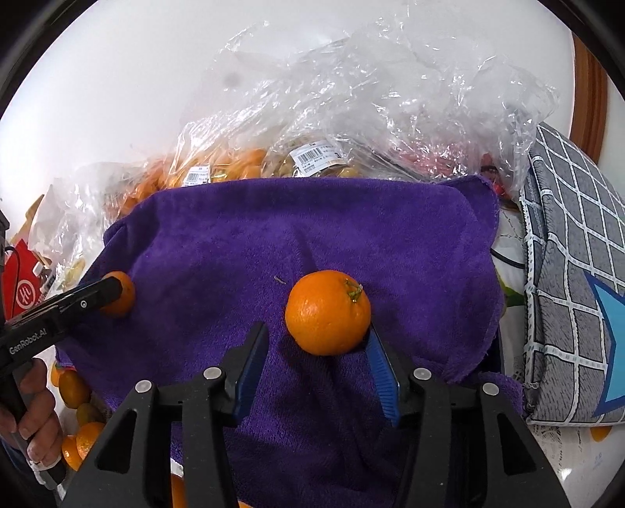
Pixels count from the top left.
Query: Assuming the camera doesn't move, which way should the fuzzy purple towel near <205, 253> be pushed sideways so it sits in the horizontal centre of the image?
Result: Right.
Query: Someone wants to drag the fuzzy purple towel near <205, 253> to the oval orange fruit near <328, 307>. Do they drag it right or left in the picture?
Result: Right.
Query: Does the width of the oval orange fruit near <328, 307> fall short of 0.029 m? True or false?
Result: False.
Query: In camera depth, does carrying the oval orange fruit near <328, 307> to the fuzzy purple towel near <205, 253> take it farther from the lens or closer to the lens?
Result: Farther.
